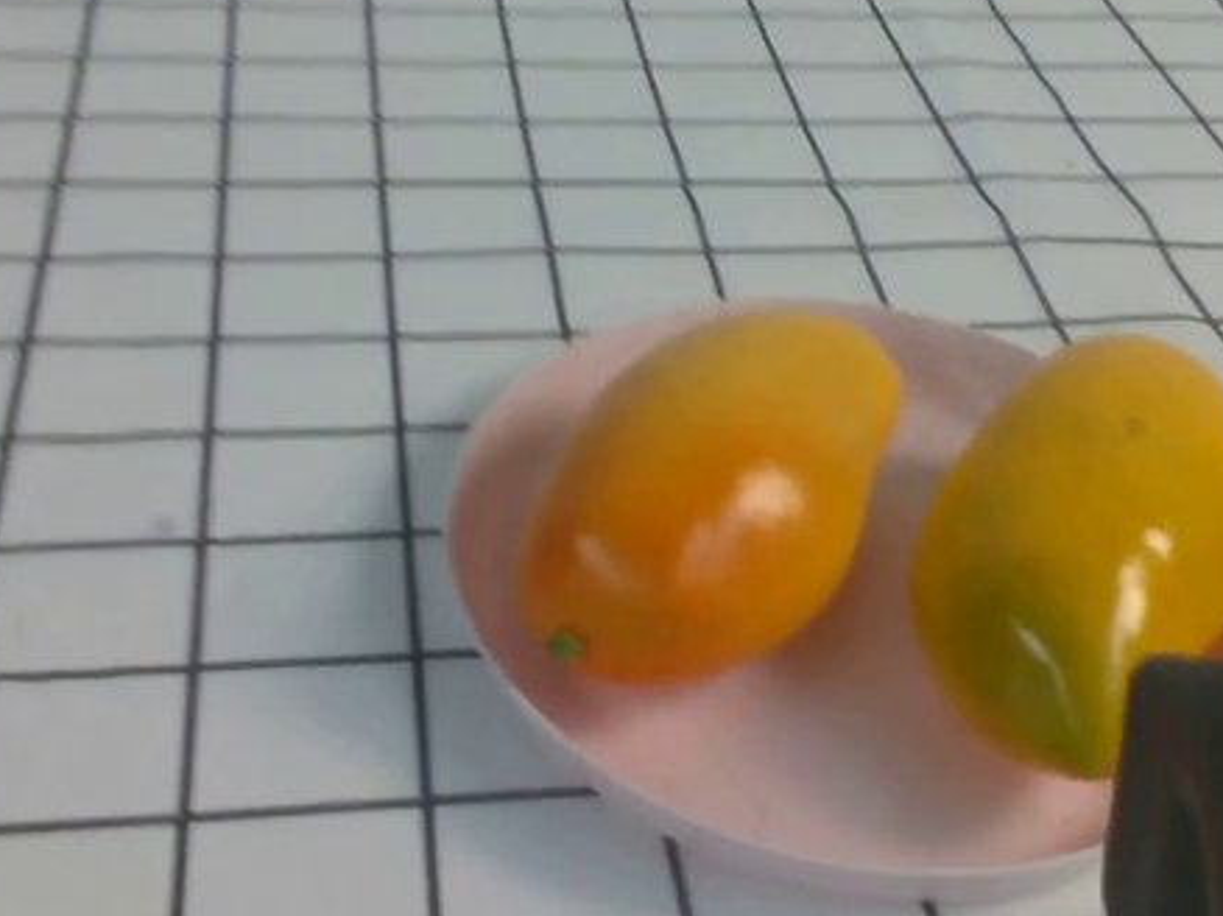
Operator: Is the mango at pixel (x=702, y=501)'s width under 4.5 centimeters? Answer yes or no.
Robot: no
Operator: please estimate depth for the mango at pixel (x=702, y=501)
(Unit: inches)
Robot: about 13.2 inches
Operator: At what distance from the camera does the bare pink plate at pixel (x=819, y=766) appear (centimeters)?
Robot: about 35.3 centimeters
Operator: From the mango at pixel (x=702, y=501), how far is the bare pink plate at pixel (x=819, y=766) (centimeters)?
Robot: about 6.4 centimeters
